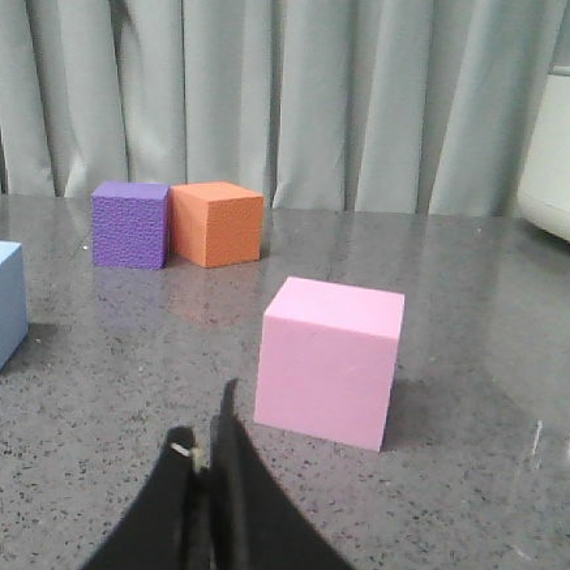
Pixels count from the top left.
In the camera's image, would moving the pink cube at x=331, y=335 straight to the left head it toward the purple cube at x=128, y=209? yes
After the wrist spins the camera 180 degrees about its viewing axis, where does the purple cube at x=128, y=209 appear, right or left? right
First claim: the pink cube at x=331, y=335 is not nearer the camera than the purple cube at x=128, y=209. Second claim: the purple cube at x=128, y=209 is not nearer the camera than the pink cube at x=331, y=335. Which is accurate, the first claim or the second claim? the second claim
